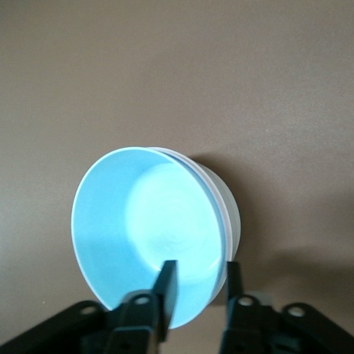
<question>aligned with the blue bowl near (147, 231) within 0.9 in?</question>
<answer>no</answer>
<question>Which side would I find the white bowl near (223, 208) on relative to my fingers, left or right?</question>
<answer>Right for the white bowl near (223, 208).</answer>
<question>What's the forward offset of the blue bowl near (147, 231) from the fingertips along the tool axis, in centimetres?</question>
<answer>8.1 cm or so.</answer>
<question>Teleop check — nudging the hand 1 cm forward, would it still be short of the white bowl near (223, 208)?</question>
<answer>yes</answer>
